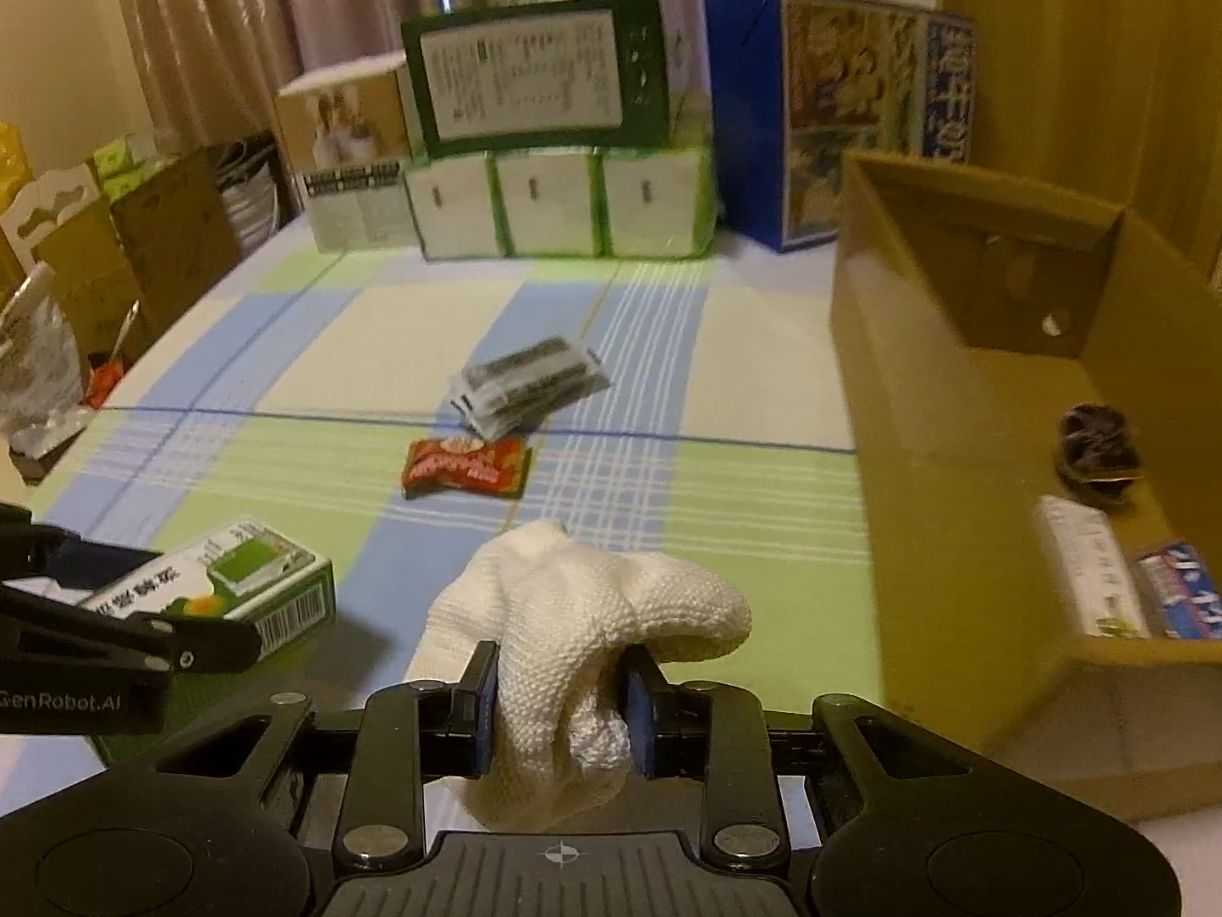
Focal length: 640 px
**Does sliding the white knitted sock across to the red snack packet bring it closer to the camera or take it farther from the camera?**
farther

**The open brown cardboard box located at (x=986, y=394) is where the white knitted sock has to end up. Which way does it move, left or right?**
right

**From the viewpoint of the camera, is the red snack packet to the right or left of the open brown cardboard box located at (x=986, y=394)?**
left

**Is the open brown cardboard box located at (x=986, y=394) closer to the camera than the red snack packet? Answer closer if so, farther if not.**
closer

